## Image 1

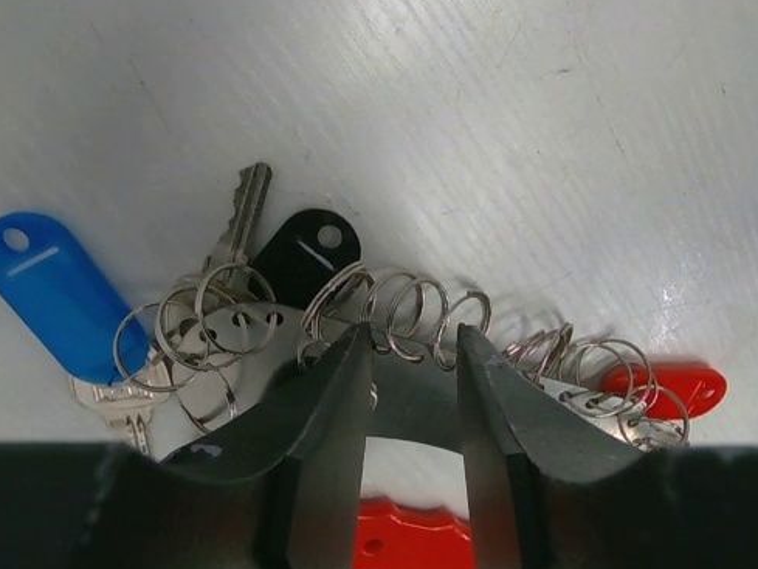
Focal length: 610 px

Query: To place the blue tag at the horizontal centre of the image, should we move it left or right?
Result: Right
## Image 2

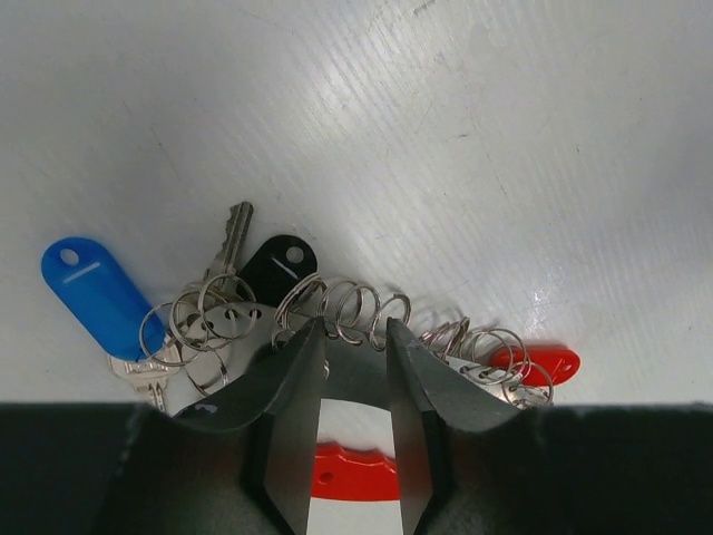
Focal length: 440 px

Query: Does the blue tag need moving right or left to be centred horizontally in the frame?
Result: Right
